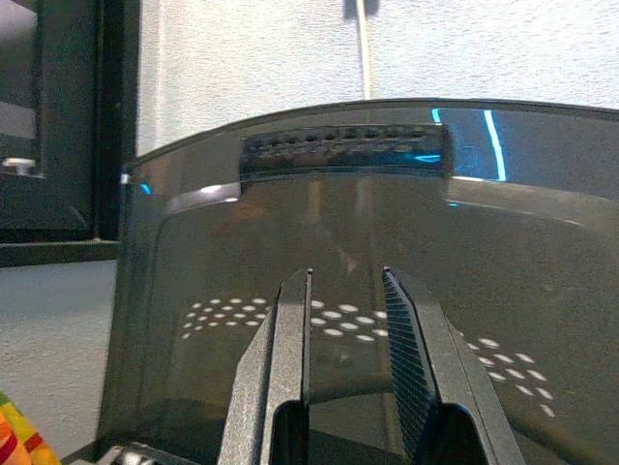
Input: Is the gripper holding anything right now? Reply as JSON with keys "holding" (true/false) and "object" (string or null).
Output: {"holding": false, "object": null}
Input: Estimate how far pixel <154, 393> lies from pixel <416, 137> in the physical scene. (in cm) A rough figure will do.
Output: 31 centimeters
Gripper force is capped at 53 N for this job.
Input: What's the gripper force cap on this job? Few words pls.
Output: 53 N
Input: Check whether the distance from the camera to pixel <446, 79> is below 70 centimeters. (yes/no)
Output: yes
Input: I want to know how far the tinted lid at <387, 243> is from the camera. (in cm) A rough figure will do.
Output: 26 centimeters
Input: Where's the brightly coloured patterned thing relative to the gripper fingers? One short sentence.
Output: It's to the left of the gripper fingers, in the bottom-left corner of the view.
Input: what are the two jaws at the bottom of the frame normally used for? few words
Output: Gripping and picking up objects
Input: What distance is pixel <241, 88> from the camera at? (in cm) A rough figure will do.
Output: 54 centimeters
